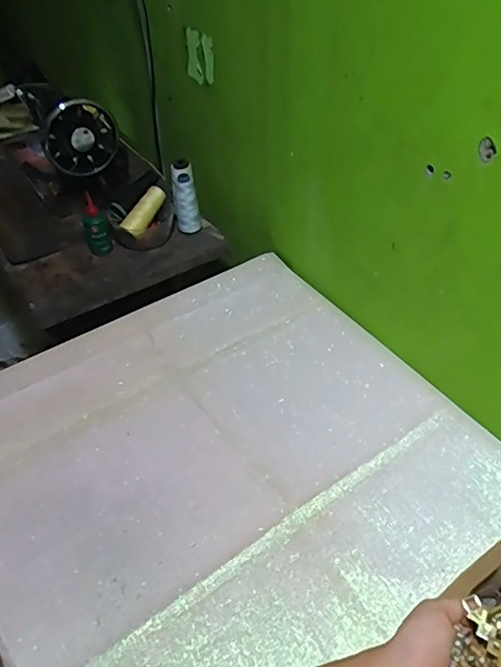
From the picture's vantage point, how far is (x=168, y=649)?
0.516 meters

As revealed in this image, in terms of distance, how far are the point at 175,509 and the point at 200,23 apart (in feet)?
2.634

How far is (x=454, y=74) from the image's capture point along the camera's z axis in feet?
1.710

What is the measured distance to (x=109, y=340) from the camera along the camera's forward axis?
0.827 metres

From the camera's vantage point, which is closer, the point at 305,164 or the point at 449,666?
the point at 449,666

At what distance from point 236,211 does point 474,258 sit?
53.8 cm

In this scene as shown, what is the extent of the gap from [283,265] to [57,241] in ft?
1.445

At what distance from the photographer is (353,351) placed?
79.5 cm

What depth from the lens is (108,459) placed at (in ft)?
2.217

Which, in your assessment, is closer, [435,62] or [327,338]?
[435,62]

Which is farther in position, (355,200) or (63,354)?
(63,354)

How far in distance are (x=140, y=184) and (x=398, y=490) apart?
0.737 metres

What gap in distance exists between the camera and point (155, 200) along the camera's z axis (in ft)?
3.292

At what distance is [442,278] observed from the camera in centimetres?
64.8

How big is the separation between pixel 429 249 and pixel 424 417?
0.228m

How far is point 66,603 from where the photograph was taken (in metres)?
0.548

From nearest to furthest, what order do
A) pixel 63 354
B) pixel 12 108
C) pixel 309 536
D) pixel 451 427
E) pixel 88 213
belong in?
pixel 309 536
pixel 451 427
pixel 63 354
pixel 88 213
pixel 12 108

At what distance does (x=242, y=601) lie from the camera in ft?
1.795

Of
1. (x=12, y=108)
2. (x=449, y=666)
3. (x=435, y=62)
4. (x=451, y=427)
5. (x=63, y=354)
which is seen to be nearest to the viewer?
(x=449, y=666)

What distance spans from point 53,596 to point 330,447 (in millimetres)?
361

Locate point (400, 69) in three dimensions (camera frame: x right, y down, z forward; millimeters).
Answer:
(166, -294, 581)

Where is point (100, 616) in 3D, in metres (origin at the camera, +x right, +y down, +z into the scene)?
(-0.155, 0.294, 0.541)

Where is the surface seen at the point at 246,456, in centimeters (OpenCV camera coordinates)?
(-0.5, 15.6, 66.1)
